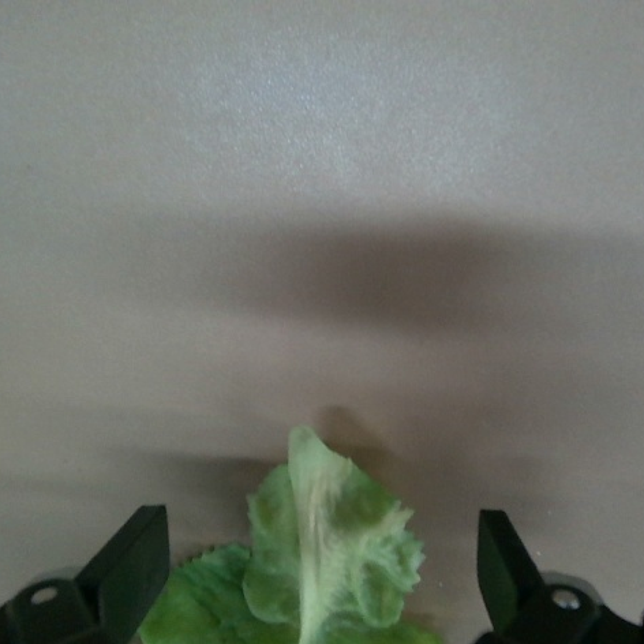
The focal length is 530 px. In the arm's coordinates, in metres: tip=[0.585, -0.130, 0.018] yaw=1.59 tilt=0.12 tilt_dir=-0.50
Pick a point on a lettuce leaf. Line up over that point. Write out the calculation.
Lettuce leaf: at (326, 573)
Spot straight below the gripper: (327, 521)
Offset right in the image ~ 0.000 m
Offset up in the image ~ -0.019 m
Image right, in the arm's axes = (cos(yaw), sin(yaw)) = (cos(1.59), sin(1.59)) = (-0.019, 1.000)
Image up, in the arm's axes = (-sin(yaw), cos(yaw)) = (-1.000, -0.019)
Move = offset right * image right + offset up * image up = 0.000 * (-0.019, 1.000) + (-0.019) * (-1.000, -0.019) = (0.019, 0.000) m
New position = tip + move = (0.585, -0.130) + (0.019, 0.000) = (0.604, -0.130) m
Distance to move = sqrt(0.019**2 + 0.000**2) = 0.019 m
Lined up before the move (within 0.02 m)? 0.019 < 0.02, so yes
